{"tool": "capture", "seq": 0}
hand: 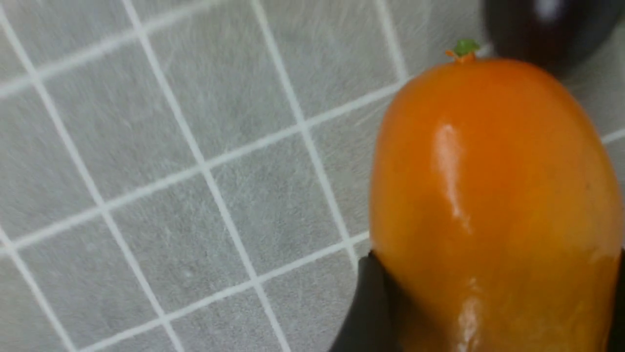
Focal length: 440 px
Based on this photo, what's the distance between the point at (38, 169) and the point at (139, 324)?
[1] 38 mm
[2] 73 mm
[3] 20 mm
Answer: [2] 73 mm
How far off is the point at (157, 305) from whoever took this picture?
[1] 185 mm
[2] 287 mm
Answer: [1] 185 mm
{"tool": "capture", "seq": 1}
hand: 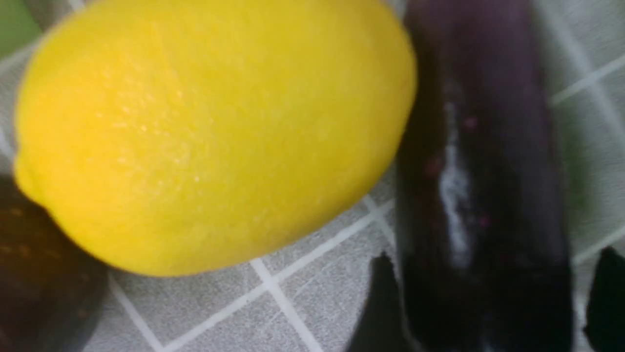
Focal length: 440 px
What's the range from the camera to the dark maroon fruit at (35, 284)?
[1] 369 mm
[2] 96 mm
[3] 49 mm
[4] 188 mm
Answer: [2] 96 mm
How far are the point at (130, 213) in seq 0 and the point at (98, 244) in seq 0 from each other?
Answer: 18 mm
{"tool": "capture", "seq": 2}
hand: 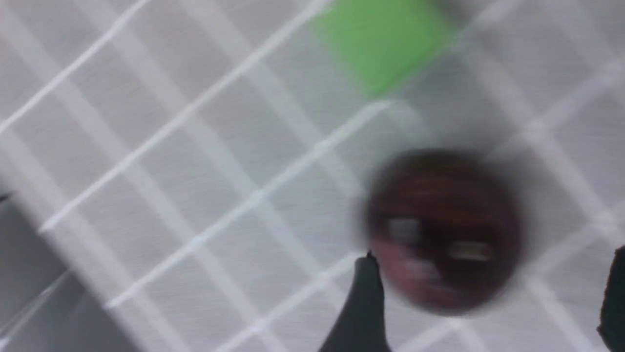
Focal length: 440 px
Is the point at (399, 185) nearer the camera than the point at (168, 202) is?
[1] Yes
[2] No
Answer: [1] Yes
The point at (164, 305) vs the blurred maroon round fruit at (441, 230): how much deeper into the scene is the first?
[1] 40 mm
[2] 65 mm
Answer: [2] 65 mm
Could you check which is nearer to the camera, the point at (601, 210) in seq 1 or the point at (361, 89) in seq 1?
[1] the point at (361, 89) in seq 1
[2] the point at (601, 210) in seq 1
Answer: [1] the point at (361, 89) in seq 1
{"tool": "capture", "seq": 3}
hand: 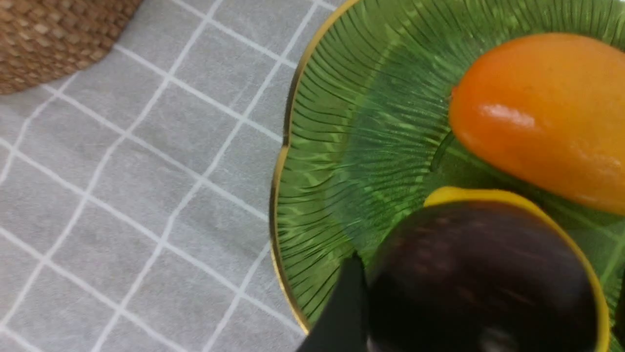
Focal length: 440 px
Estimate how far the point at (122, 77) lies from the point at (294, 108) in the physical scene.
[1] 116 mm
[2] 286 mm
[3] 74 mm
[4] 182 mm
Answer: [1] 116 mm
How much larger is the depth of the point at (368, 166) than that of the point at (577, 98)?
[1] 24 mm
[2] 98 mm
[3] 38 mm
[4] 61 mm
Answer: [4] 61 mm
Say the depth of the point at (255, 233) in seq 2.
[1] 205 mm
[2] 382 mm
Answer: [1] 205 mm
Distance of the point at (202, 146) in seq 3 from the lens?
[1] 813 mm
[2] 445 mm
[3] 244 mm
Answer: [3] 244 mm
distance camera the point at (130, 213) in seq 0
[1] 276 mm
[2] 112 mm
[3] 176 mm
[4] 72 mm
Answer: [3] 176 mm
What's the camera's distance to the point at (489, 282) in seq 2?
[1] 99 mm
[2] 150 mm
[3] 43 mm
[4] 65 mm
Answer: [2] 150 mm
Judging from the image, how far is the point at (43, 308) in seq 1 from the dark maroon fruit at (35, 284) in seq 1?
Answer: 6 mm
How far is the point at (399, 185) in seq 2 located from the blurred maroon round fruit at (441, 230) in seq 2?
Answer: 22 mm
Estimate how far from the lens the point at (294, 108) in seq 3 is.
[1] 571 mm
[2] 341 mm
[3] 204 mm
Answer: [3] 204 mm
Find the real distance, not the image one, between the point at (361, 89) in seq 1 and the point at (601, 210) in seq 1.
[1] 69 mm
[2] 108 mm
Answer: [2] 108 mm
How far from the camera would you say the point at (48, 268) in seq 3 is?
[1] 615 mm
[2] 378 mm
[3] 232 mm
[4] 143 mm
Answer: [3] 232 mm
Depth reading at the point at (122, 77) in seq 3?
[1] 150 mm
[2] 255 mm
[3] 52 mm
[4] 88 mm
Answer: [2] 255 mm
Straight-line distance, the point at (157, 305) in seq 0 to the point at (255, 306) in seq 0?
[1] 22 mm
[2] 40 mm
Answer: [2] 40 mm
